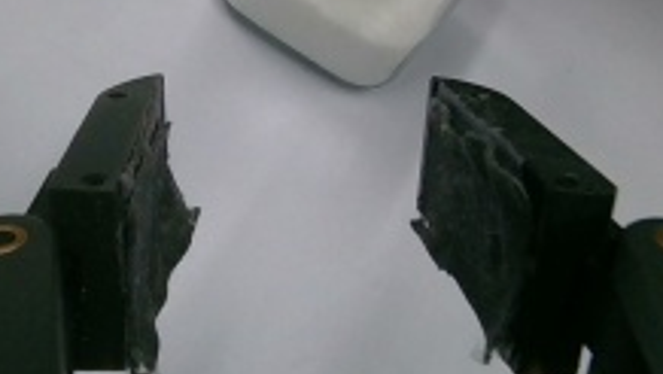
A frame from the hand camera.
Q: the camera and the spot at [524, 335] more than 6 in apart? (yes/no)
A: no
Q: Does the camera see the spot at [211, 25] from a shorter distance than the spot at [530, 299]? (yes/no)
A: no
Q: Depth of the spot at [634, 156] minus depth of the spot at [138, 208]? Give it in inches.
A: Close to 7.3 in.
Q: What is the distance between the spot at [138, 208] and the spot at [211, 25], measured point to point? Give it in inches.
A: 5.9 in or so.
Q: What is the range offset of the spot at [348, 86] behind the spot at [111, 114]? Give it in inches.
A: Just about 5.4 in.
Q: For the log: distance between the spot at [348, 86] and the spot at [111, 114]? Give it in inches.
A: I get 5.7 in.
